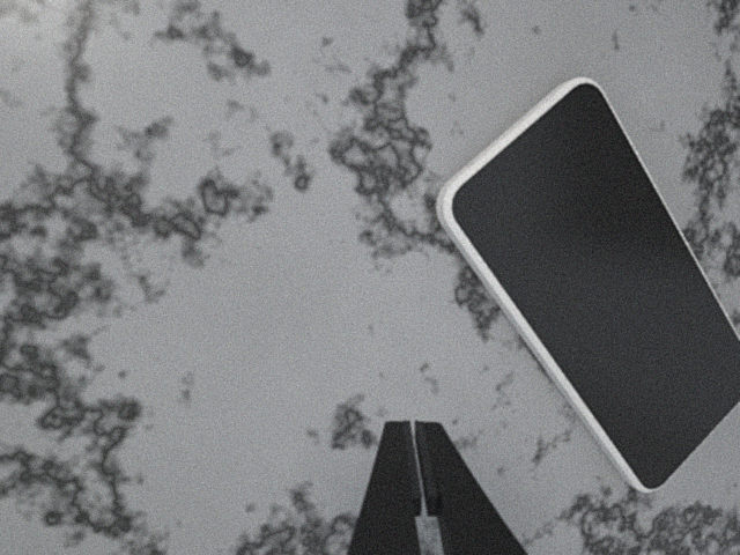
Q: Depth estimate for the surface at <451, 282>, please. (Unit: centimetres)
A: 16.9 cm
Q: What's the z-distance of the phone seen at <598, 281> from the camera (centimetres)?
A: 17.7 cm
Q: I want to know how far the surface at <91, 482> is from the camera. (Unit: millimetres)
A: 143 mm
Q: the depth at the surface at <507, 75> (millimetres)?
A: 166 mm
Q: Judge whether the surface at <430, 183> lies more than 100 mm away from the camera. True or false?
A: true
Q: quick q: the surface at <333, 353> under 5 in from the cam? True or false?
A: false
